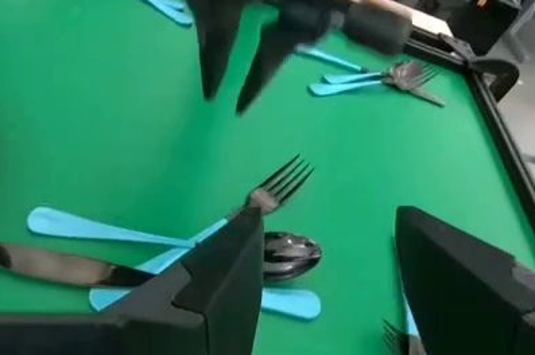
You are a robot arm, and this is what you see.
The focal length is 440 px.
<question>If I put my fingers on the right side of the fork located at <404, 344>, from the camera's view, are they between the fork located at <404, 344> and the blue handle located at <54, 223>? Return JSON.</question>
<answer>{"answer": "no"}</answer>
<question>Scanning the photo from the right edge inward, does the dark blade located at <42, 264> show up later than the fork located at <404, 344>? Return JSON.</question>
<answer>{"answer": "yes"}</answer>
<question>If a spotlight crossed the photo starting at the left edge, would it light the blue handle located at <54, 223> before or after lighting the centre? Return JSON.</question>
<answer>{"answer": "before"}</answer>
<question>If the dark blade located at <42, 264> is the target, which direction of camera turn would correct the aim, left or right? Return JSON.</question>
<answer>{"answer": "left"}</answer>
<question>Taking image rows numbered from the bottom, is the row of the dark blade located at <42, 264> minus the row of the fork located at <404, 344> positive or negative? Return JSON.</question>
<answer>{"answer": "positive"}</answer>
